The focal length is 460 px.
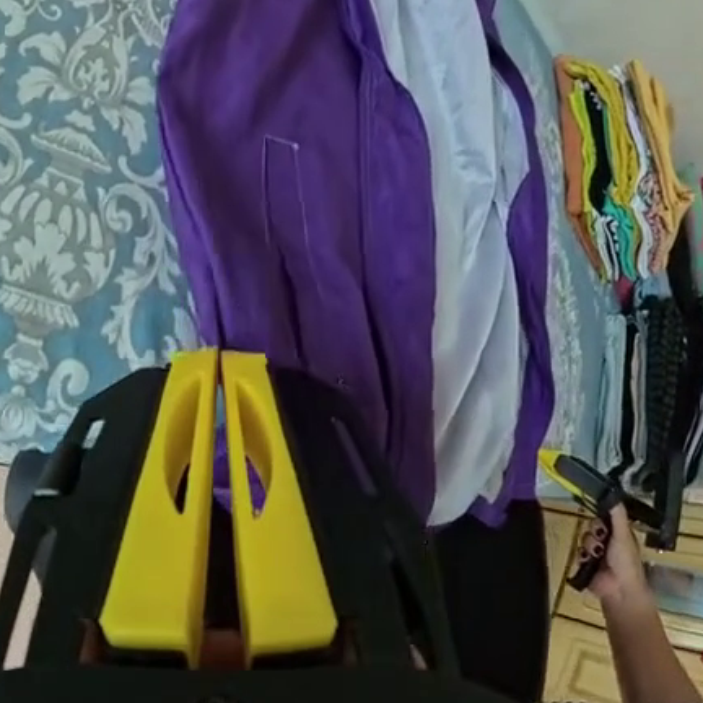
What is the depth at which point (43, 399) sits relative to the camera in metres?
0.206

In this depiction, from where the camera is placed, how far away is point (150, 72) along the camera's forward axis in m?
0.261

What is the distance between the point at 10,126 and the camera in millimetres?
191

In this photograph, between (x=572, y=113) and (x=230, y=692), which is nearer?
(x=230, y=692)

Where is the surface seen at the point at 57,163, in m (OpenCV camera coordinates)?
(-0.163, -0.114, 0.214)

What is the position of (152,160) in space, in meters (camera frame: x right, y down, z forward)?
(-0.122, -0.126, 0.260)

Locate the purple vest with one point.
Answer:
(310, 194)

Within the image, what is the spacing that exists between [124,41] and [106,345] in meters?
0.214

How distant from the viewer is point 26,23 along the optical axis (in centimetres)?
19.2

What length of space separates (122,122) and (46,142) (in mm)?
54

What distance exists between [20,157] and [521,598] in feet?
2.614

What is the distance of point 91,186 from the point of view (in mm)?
230

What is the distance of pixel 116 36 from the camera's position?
24.1cm

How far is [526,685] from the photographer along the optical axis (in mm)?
552

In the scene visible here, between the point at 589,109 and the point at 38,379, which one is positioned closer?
the point at 38,379

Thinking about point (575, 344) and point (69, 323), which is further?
point (575, 344)

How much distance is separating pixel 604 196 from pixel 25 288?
111.9 cm

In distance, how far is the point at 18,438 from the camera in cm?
20.7
